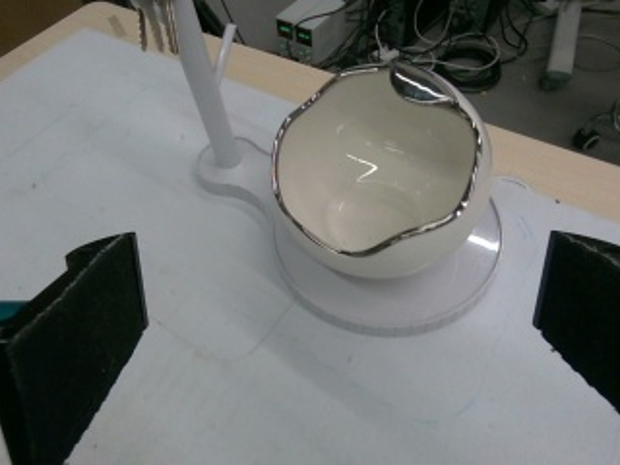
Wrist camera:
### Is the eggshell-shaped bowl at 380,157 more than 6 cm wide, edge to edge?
Yes.

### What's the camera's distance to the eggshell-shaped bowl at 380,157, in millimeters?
305

